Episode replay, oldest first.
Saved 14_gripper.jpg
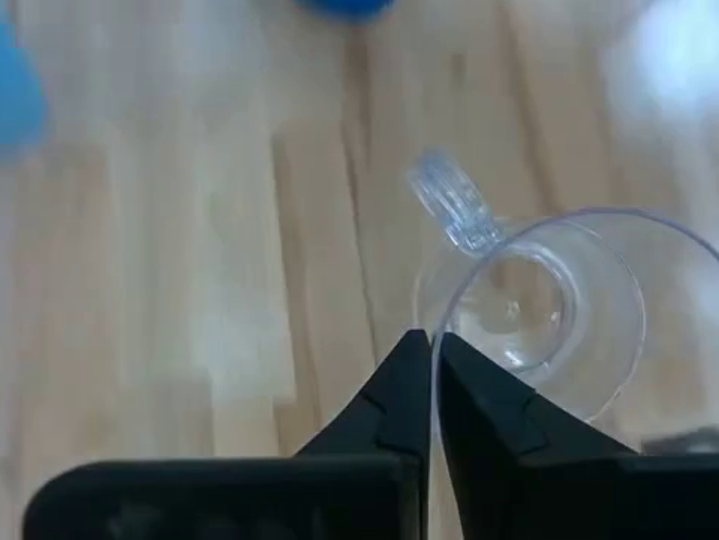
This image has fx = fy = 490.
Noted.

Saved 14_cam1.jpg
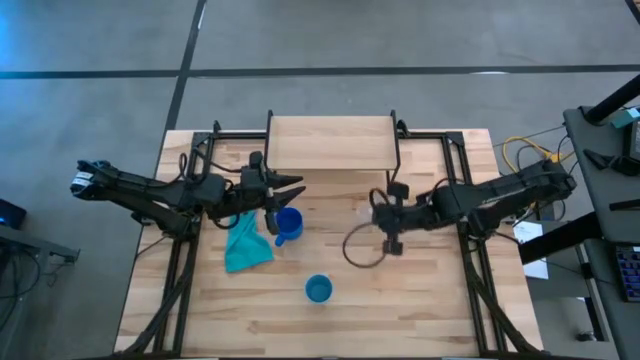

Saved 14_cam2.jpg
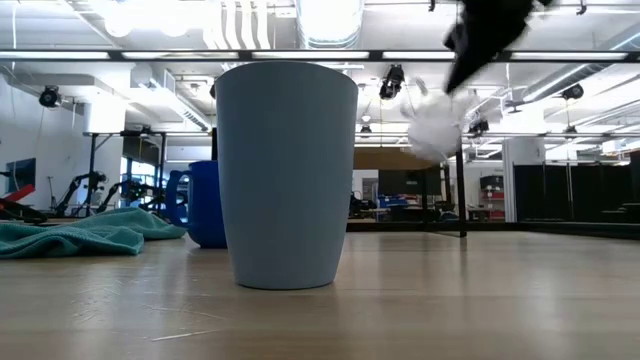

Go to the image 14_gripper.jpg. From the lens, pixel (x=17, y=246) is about 26.3 cm away.
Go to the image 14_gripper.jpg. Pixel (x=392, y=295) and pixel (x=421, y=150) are 9.3 cm apart.
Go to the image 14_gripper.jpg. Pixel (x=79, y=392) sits 25.2 cm from the camera.
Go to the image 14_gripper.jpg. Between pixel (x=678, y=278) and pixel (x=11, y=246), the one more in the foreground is pixel (x=11, y=246).
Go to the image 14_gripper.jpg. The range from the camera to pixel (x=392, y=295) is 28.3 cm.
